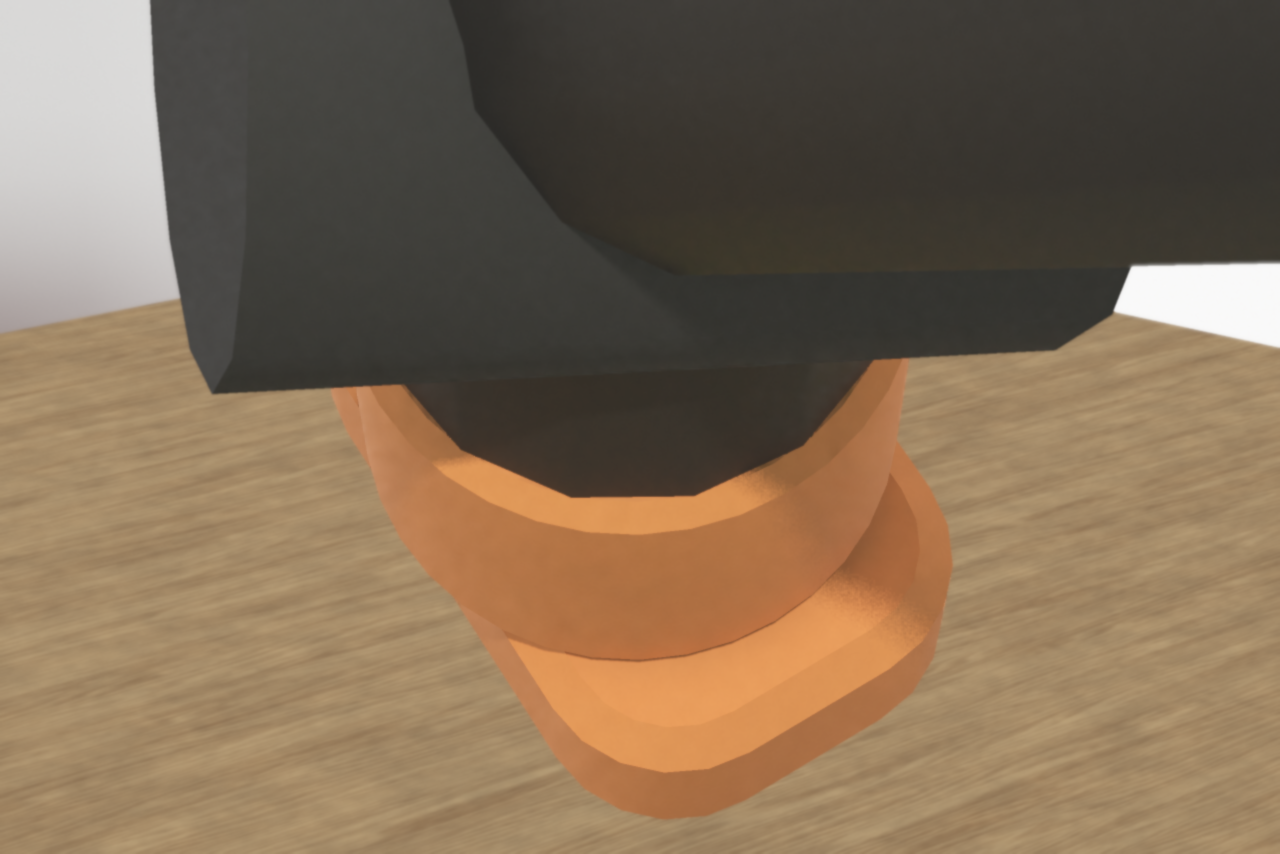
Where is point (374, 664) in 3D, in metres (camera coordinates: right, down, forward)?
(-0.262, 0.234, 3.838)

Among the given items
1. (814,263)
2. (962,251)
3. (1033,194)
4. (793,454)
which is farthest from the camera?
(793,454)

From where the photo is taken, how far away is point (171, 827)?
3405 millimetres

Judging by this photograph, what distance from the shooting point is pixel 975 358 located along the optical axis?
505.1 cm

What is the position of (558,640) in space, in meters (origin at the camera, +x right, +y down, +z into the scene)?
(-0.010, 0.027, 0.501)

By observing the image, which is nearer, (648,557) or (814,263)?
(814,263)

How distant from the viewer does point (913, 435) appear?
15.360 ft

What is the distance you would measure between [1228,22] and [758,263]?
128 millimetres

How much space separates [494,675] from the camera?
149.93 inches

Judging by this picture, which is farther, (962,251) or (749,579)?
(749,579)

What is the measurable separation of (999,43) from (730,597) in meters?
0.234

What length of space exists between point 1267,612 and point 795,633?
3570 mm

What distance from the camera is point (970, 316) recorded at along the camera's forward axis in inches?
15.73

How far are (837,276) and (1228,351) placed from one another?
4.767 meters

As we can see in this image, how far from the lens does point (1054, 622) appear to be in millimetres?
3982

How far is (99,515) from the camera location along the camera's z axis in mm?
4331

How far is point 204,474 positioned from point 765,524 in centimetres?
405.8

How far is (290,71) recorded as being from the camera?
36.1 cm

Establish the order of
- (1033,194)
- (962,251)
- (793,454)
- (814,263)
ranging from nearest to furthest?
(1033,194), (962,251), (814,263), (793,454)

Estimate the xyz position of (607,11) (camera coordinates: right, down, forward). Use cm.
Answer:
(-0.3, -3.5, 32.5)

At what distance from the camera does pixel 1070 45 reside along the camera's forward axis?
25.2 cm

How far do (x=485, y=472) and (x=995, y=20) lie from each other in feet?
0.695

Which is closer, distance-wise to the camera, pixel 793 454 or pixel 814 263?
pixel 814 263
